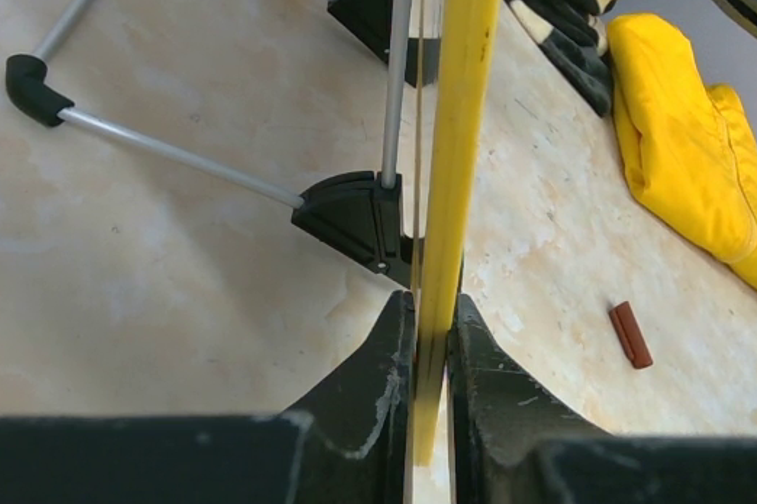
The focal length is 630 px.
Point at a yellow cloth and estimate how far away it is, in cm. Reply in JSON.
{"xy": [692, 161], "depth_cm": 55.7}
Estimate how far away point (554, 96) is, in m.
0.525
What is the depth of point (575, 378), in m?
0.327
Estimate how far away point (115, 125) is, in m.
0.213
